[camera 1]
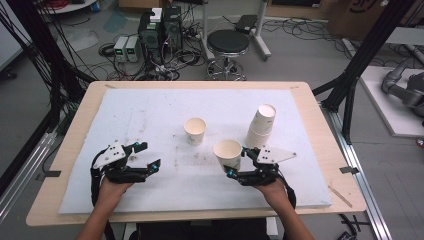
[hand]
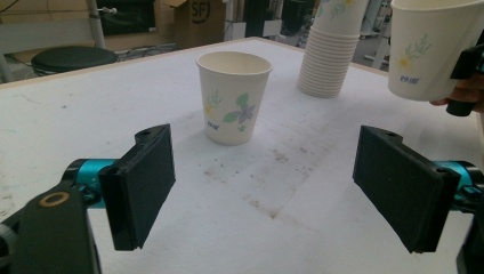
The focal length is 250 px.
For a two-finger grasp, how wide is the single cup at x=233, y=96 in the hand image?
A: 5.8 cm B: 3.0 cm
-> A
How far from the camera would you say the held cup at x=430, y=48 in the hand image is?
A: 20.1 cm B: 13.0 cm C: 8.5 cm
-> A
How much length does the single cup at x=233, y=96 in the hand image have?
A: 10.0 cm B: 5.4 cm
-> A
